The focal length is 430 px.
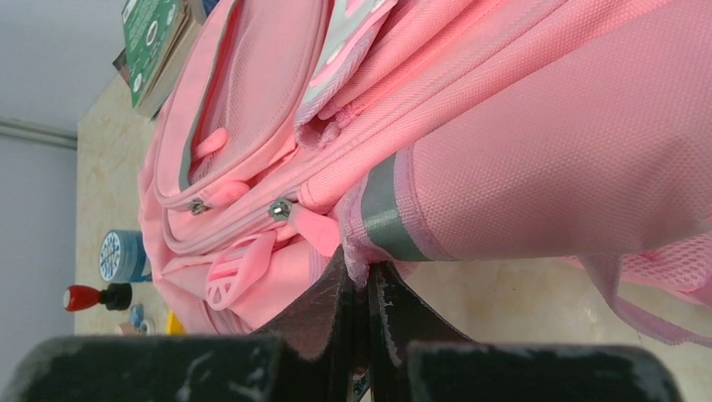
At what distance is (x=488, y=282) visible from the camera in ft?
0.95

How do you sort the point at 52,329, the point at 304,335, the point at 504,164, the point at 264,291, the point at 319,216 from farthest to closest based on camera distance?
the point at 52,329 > the point at 264,291 > the point at 319,216 > the point at 504,164 > the point at 304,335

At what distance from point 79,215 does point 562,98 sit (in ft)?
2.99

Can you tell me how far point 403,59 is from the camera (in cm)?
15.6

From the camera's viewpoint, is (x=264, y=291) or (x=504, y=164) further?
(x=264, y=291)

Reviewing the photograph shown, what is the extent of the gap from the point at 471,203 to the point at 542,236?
2.1 cm

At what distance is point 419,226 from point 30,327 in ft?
2.93

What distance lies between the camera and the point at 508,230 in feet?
0.35

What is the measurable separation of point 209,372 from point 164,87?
492 millimetres

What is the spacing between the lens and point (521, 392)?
0.03 metres

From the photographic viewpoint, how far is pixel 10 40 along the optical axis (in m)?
0.68

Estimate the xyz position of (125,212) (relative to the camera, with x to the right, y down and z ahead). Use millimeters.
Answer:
(-359, 17, 683)

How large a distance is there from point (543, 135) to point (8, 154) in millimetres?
1026

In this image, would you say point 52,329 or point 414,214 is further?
point 52,329

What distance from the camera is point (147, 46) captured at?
478 mm

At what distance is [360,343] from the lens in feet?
0.37

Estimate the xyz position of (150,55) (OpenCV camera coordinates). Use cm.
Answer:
(-22.1, -15.7, 46.6)

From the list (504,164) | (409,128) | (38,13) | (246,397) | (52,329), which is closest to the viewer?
(246,397)

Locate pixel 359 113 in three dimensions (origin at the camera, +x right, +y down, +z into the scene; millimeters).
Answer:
(2, -34, 165)

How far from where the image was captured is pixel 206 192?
22.3 cm

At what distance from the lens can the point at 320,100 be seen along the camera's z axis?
0.16 metres

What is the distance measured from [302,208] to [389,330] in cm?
9.2

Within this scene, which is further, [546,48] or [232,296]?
[232,296]
